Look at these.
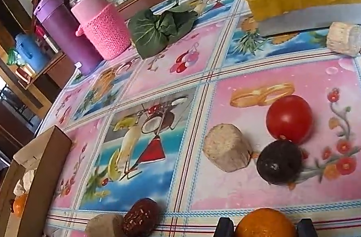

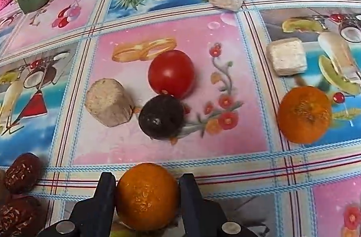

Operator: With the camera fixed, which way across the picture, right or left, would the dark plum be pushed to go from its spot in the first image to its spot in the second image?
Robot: Left
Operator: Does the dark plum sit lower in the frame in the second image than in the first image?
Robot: No
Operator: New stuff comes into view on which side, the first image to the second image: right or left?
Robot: Right
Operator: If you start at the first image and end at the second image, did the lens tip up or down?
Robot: Down
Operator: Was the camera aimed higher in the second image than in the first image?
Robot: No
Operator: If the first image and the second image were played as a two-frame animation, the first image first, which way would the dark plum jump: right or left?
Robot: Left
